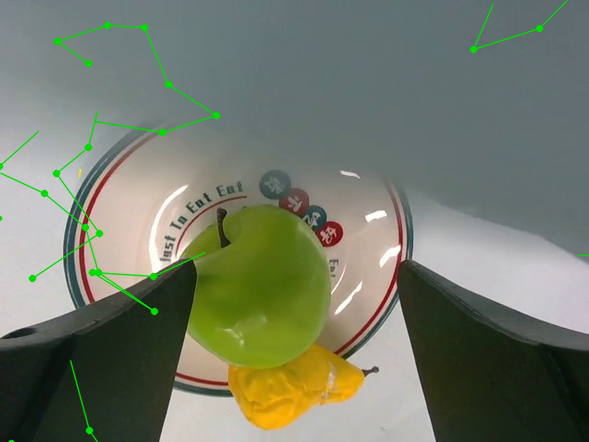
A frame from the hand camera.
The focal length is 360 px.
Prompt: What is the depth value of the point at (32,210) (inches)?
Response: 7.7 in

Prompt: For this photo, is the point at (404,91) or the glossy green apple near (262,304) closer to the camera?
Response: the glossy green apple near (262,304)

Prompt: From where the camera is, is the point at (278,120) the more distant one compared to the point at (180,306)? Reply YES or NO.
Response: YES

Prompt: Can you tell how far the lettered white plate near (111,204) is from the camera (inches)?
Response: 7.5 in

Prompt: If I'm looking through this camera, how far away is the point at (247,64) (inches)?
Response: 7.4 in

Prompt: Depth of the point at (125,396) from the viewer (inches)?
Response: 3.4 in

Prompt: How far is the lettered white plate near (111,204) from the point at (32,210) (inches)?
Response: 1.8 in

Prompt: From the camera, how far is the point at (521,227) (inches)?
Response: 10.5 in

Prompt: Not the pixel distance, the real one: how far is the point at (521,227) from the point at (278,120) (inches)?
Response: 7.7 in

